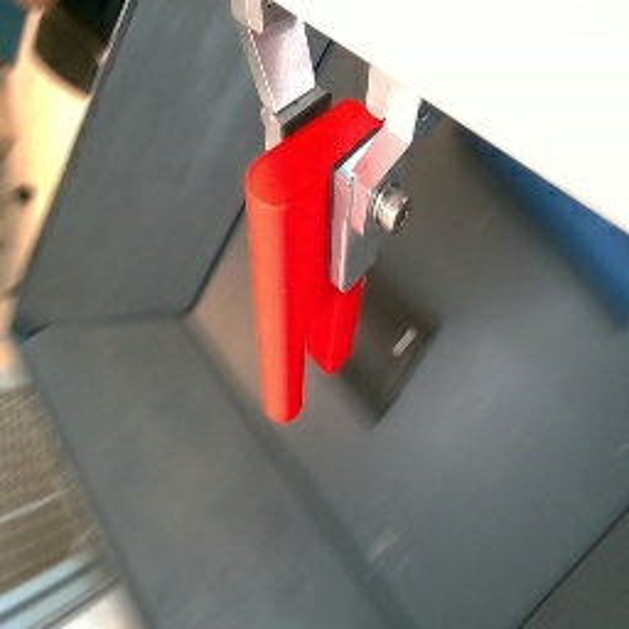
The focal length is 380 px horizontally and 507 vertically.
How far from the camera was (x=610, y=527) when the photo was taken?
14.20 inches

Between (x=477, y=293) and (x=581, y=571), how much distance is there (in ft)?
0.721

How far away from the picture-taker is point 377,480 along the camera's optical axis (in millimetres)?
458

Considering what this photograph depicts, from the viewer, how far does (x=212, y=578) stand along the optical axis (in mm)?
433

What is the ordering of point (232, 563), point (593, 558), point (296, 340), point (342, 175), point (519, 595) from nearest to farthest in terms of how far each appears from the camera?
point (342, 175) < point (296, 340) < point (593, 558) < point (519, 595) < point (232, 563)

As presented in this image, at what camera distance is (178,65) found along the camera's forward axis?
474 mm

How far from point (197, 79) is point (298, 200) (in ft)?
1.448

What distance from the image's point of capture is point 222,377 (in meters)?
0.546

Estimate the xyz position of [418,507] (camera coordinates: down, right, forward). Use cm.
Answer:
(16.5, 12.8, 43.6)

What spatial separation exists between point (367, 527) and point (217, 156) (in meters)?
0.406

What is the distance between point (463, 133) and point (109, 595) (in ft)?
1.985

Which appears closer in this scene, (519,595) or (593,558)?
(593,558)

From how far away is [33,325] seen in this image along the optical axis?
54.8cm

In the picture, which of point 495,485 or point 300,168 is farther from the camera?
point 495,485

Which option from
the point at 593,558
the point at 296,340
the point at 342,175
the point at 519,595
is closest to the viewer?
the point at 342,175

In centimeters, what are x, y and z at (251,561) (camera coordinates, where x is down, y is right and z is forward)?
(21.6, -6.4, 44.4)

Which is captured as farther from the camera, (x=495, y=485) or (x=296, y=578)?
(x=296, y=578)

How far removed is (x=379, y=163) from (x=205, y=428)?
45.3 centimetres

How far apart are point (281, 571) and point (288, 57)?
0.431 meters

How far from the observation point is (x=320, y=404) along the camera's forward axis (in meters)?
0.491

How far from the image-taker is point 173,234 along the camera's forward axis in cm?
54.0

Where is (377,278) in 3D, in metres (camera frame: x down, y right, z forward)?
(-0.032, 0.083, 0.456)

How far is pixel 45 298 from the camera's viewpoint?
1.776 feet
